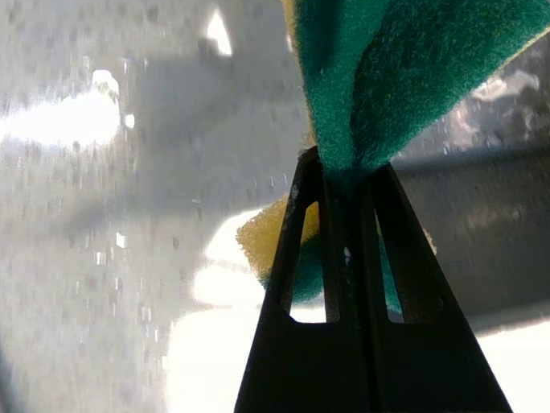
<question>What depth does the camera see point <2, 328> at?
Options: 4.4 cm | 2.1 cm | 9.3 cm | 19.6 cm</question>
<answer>19.6 cm</answer>
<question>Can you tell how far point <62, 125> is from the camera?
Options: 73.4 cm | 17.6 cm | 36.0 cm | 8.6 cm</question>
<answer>17.6 cm</answer>
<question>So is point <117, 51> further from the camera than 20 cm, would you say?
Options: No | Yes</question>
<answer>No</answer>
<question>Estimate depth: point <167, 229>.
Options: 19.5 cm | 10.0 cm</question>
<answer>19.5 cm</answer>
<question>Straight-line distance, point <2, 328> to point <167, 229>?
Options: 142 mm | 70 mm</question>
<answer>70 mm</answer>
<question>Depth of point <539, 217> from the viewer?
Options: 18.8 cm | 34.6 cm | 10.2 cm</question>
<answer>34.6 cm</answer>
